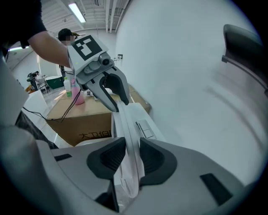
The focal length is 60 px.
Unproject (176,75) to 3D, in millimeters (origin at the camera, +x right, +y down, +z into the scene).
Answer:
(204, -151, 253)

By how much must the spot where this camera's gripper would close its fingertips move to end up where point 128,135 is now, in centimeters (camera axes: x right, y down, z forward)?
(-0.2, -0.2, 0.1)

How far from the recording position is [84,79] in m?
0.11

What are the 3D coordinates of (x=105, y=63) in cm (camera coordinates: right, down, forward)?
(-6.6, -10.1, 12.5)

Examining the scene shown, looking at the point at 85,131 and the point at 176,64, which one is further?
the point at 85,131

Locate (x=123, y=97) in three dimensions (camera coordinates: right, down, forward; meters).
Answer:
(-0.029, -0.025, 0.171)

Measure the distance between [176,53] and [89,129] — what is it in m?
0.71

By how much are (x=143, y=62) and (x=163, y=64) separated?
246 mm

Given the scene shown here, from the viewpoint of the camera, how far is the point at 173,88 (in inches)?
11.11

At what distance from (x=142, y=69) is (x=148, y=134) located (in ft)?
1.80

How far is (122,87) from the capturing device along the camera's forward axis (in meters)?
0.17

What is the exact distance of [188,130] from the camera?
21.5 cm

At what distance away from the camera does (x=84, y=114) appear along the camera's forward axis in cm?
34.6

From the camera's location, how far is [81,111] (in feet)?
1.20

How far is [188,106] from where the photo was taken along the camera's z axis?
0.719ft

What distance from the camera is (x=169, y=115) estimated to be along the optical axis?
319 millimetres

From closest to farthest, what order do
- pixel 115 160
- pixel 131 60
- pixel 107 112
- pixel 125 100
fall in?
pixel 115 160
pixel 125 100
pixel 107 112
pixel 131 60

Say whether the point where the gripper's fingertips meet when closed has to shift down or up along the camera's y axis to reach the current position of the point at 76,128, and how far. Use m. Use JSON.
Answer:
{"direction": "down", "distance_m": 0.117}

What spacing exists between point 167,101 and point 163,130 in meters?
0.19

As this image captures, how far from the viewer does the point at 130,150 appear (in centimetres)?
9.6

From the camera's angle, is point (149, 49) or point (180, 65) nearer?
point (180, 65)

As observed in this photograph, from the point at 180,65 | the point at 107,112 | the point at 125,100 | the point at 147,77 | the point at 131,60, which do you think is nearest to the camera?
the point at 125,100

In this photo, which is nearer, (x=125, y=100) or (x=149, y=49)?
(x=125, y=100)

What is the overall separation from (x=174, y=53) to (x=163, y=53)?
0.08 meters

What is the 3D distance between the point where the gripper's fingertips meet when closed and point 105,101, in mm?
91

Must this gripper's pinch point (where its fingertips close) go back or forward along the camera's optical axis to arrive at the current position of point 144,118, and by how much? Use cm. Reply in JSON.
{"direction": "forward", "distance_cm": 14.8}

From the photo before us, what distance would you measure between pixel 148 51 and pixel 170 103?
44.0 cm
